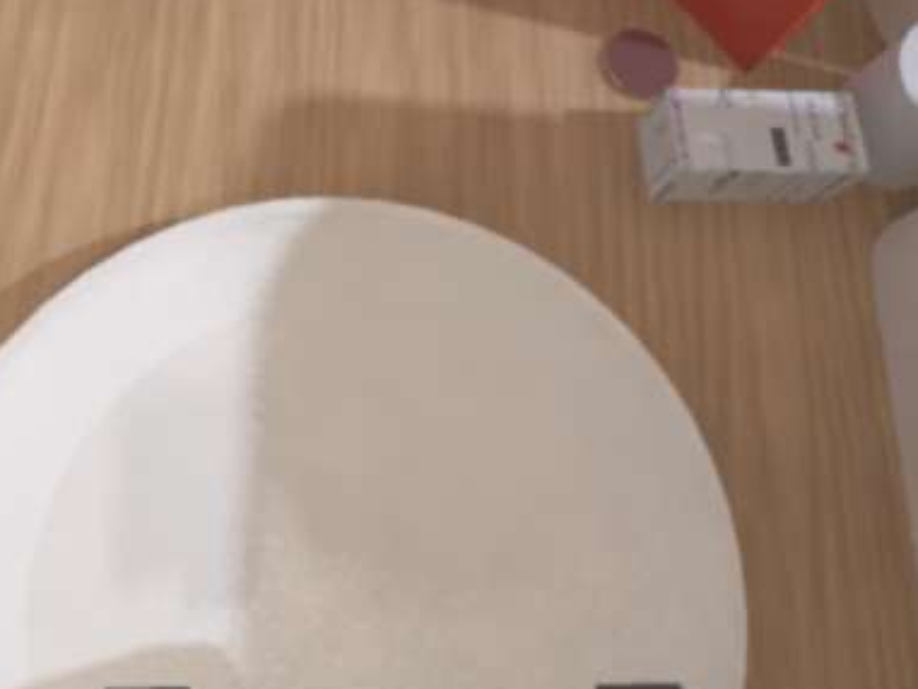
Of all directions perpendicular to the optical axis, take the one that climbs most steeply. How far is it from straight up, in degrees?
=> 69 degrees
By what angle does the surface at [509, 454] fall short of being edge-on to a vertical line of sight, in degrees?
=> 90 degrees
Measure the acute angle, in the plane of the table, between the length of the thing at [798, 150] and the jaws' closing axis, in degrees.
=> 4 degrees
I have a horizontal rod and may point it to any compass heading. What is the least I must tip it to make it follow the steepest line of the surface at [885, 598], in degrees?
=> 0 degrees
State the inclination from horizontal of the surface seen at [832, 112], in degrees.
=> 0 degrees
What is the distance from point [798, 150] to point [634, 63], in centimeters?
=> 5 cm
